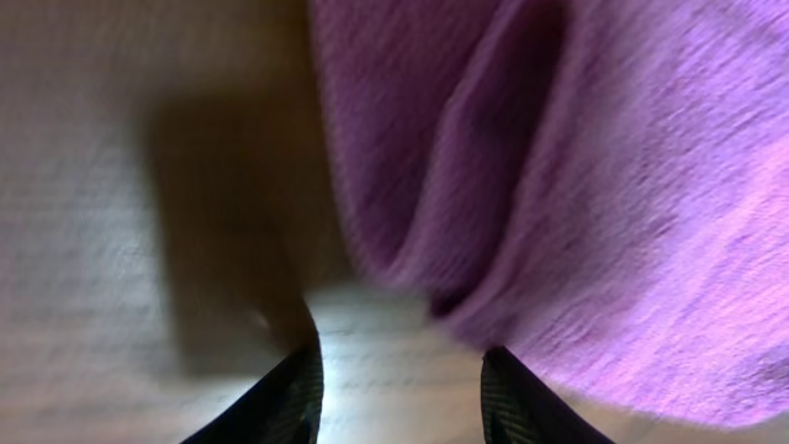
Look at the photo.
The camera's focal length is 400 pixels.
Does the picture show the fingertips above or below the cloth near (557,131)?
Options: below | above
below
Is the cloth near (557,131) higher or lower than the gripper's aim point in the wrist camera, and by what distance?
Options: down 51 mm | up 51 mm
up 51 mm
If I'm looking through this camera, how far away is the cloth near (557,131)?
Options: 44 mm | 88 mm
88 mm
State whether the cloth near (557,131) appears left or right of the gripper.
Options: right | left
right
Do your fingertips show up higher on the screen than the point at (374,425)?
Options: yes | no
yes
